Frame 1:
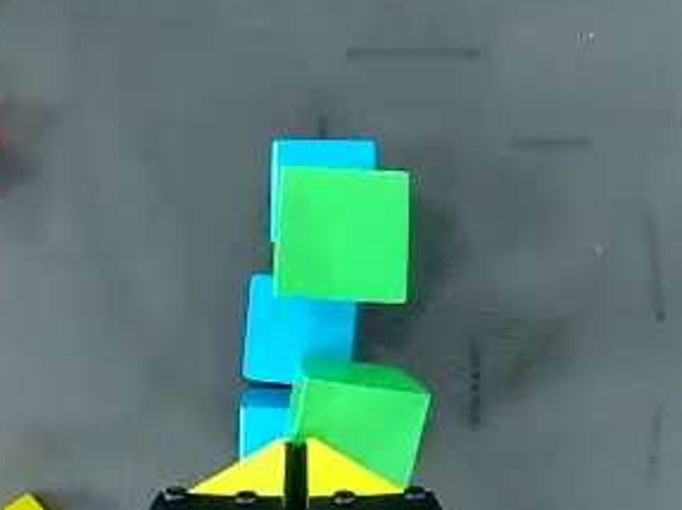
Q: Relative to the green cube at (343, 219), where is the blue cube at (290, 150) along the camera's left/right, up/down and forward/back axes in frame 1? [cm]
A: 1.3cm to the left, 2.2cm up and 3.0cm forward
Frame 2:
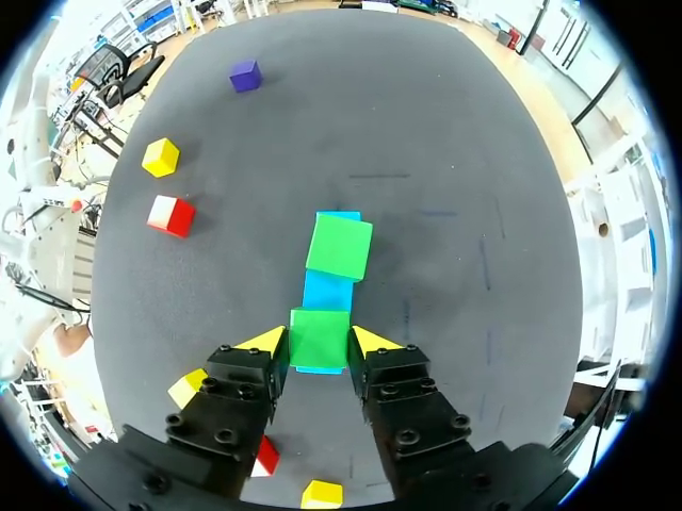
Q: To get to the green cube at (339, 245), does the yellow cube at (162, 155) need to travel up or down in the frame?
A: down
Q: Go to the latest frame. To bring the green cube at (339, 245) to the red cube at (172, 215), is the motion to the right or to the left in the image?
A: left
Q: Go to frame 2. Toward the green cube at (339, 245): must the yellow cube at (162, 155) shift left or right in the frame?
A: right
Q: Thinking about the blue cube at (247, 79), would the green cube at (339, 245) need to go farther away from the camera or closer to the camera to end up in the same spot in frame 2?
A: farther
